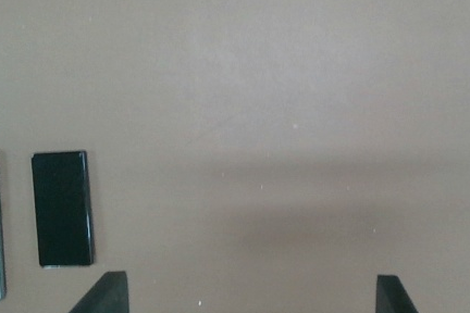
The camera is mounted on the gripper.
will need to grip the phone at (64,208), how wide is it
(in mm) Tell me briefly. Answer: I'd estimate 76 mm.
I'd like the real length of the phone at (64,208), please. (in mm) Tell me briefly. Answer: Estimated 156 mm.
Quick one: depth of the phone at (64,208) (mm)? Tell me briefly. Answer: 563 mm from the camera.
